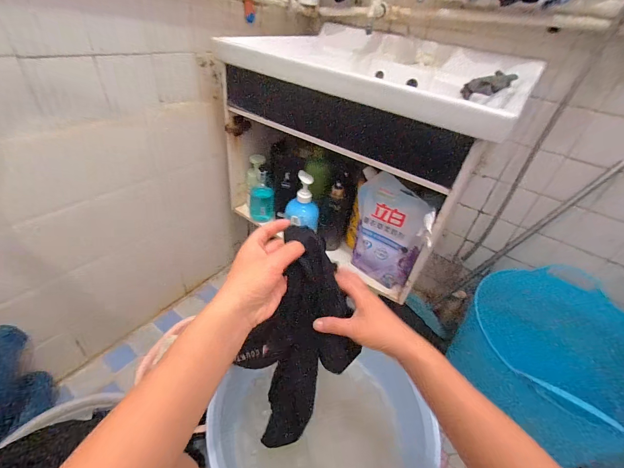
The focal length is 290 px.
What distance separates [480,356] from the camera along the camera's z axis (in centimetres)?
86.2

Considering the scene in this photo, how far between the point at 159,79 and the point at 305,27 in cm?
51.0

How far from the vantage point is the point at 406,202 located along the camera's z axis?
59.2 centimetres

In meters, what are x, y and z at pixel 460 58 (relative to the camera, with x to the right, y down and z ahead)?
(0.365, -0.431, 0.704)

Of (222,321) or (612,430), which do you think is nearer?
(222,321)

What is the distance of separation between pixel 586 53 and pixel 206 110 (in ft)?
2.854

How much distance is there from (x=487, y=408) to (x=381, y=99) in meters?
0.455

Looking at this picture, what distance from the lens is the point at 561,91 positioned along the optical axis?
65.3 cm

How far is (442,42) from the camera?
76.5 centimetres

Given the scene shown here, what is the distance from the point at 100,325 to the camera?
2.585ft

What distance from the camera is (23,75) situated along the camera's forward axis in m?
0.463

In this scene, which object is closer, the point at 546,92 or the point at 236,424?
the point at 236,424

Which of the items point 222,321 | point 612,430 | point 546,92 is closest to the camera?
point 222,321

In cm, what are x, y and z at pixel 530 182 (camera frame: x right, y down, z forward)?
(62.5, -14.7, 81.8)

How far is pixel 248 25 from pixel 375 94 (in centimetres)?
49.6

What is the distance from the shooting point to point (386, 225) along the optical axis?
64.8 centimetres

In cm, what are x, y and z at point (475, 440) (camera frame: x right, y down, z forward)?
(16.1, 20.3, 28.1)

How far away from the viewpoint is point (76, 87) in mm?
525

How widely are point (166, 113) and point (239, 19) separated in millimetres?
313

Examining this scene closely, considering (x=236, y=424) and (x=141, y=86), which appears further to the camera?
(x=141, y=86)

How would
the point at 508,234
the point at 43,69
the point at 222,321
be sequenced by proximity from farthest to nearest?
the point at 508,234 > the point at 43,69 > the point at 222,321

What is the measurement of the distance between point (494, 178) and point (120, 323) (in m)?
1.167

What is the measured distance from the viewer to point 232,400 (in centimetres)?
52.6
